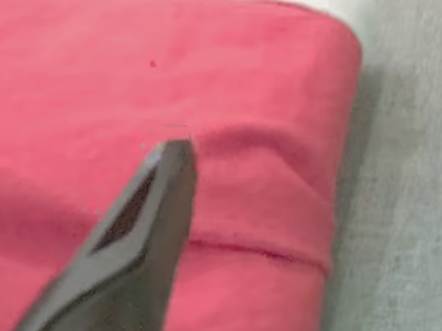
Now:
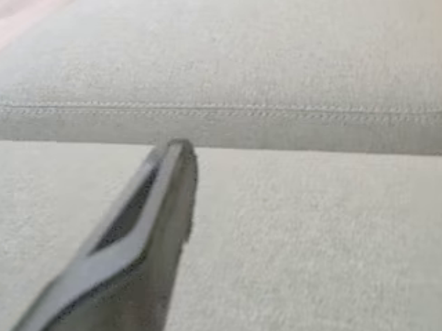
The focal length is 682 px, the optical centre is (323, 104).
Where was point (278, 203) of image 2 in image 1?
out of view
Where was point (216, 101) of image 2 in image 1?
out of view
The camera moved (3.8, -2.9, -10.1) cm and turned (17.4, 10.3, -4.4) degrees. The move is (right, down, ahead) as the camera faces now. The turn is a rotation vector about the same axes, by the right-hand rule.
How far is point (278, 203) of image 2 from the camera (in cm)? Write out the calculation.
Same point in image 1: out of view, so can't triangulate
Depth by eye ~ 37.6 cm
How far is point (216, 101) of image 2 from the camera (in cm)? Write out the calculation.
Same point in image 1: out of view, so can't triangulate
Depth by eye ~ 60.9 cm
